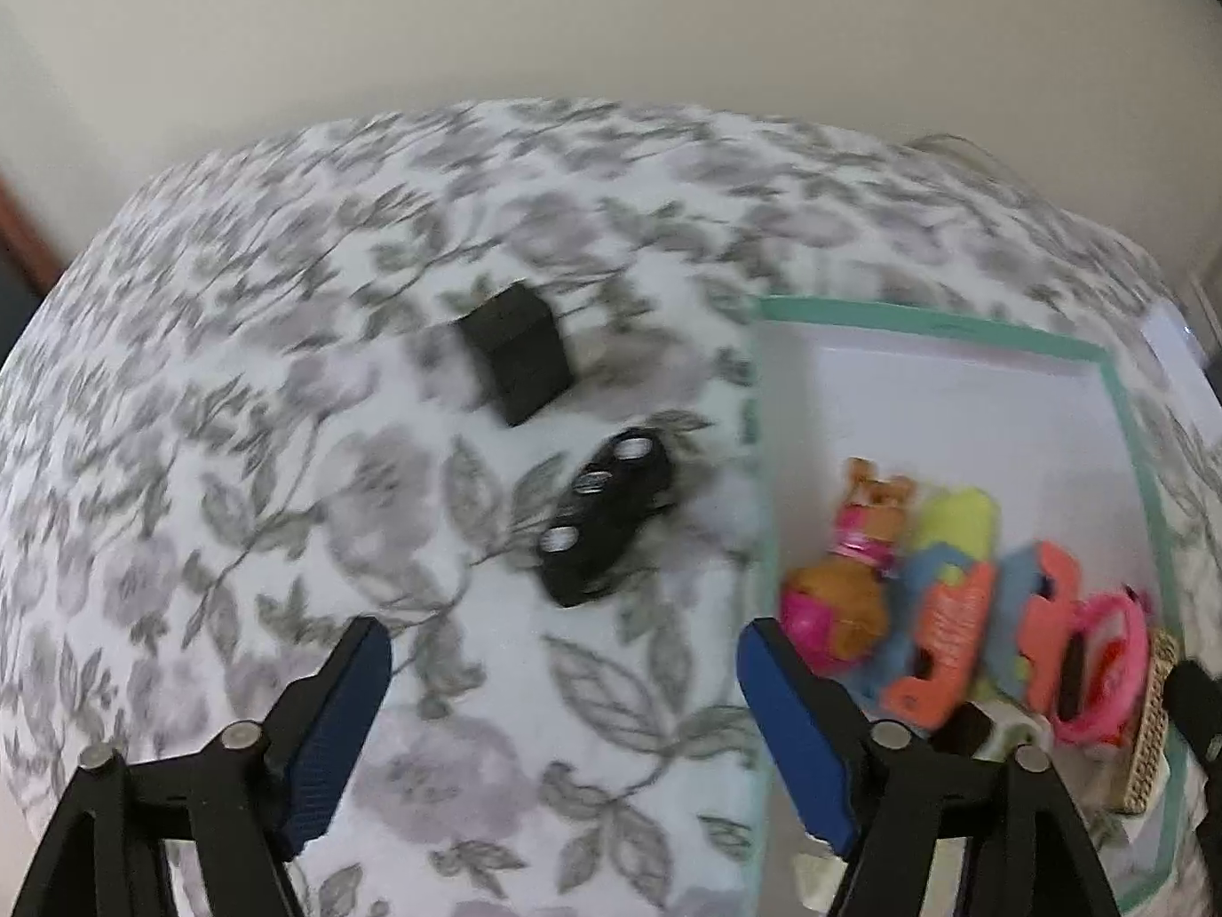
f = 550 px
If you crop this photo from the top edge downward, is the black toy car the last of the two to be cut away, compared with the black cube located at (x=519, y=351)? Yes
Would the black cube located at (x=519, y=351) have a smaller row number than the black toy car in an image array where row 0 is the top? Yes
